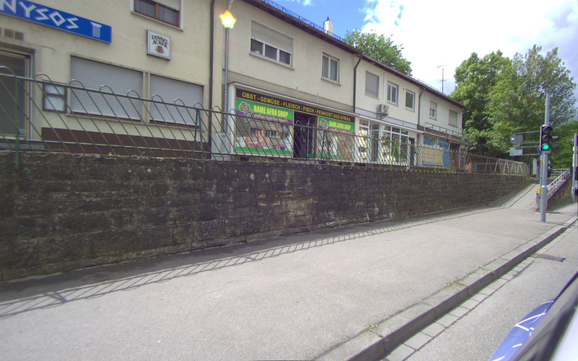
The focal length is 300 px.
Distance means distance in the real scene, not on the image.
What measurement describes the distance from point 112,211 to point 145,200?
1.48ft

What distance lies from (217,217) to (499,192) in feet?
59.1

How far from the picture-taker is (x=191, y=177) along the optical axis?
16.3ft

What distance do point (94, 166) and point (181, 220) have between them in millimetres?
1410

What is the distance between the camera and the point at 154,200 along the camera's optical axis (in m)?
4.47

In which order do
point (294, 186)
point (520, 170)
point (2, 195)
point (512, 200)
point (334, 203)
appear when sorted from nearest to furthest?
point (2, 195)
point (294, 186)
point (334, 203)
point (512, 200)
point (520, 170)

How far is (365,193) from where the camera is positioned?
26.7 feet

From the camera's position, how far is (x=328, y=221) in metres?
6.99

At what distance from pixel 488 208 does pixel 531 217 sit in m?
2.07

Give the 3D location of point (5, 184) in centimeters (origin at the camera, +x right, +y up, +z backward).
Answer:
(-320, -9, -342)

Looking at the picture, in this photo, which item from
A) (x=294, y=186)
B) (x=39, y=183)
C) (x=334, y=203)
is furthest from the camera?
(x=334, y=203)

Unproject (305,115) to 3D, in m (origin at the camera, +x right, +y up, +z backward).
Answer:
(1.00, 2.92, -14.60)

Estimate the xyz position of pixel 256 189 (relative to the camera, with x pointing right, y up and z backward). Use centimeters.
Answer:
(-54, -22, -579)

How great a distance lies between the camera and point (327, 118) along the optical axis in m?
15.0

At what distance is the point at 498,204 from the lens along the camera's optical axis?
14915 millimetres

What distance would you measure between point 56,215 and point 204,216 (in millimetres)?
1972

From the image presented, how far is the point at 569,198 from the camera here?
1994 cm

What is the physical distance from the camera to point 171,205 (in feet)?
15.3

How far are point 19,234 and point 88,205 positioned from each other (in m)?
0.73

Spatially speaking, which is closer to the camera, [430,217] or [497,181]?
[430,217]

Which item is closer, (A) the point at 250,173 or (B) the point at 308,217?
(A) the point at 250,173

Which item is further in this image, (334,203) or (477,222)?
(477,222)

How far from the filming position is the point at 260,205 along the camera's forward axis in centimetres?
576
